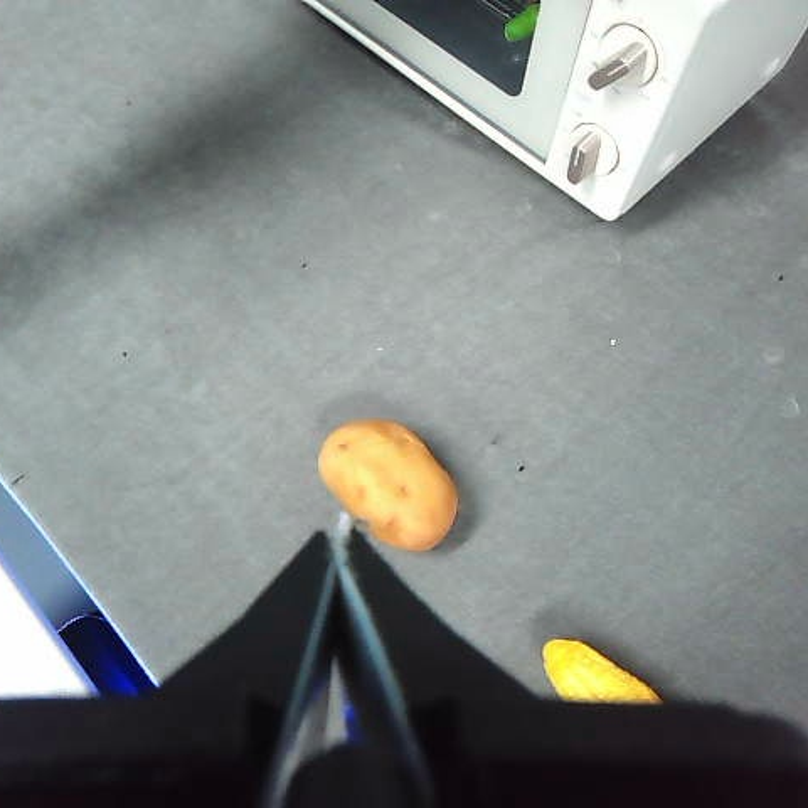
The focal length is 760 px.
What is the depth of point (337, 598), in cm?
10.9
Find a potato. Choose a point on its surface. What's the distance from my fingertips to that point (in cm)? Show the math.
Where the fingertips would meet: at (339, 547), depth ~ 13.4 cm
Potato: at (377, 467), depth ~ 43.9 cm
Ahead = object depth - fingertip depth = 43.9 - 13.4 = 30.5 cm
Right of the fingertips ~ 2.2 cm
Down from the fingertips ~ 1.2 cm
Straight-line distance = sqrt(ahead**2 + right**2 + down**2) = sqrt(30.5**2 + 2.2**2 + 1.2**2) = 30.6 cm
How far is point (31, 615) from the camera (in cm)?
46.0
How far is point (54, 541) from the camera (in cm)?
47.9
